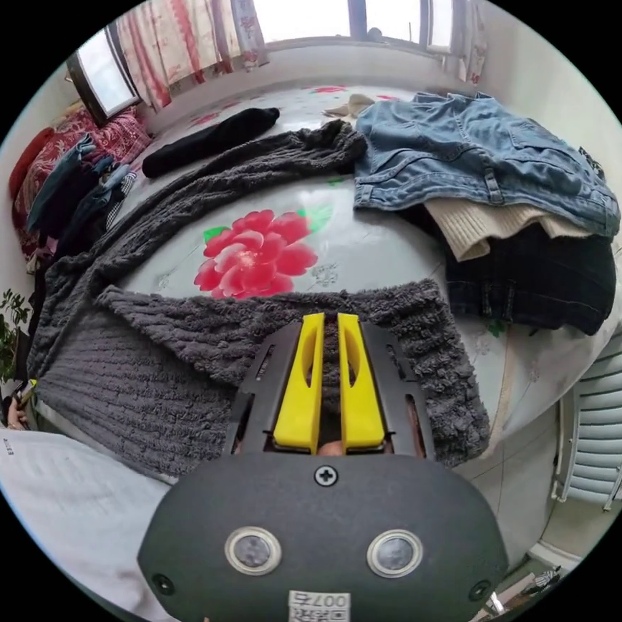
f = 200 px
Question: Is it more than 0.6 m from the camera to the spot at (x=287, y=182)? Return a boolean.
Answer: false

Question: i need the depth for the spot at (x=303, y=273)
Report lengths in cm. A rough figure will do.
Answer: 27 cm

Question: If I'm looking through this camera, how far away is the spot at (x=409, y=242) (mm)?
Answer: 267 mm

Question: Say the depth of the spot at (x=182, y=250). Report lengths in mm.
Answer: 327 mm

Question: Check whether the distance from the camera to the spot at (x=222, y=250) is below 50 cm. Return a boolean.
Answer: true

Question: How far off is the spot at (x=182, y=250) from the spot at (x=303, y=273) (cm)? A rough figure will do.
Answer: 25 cm

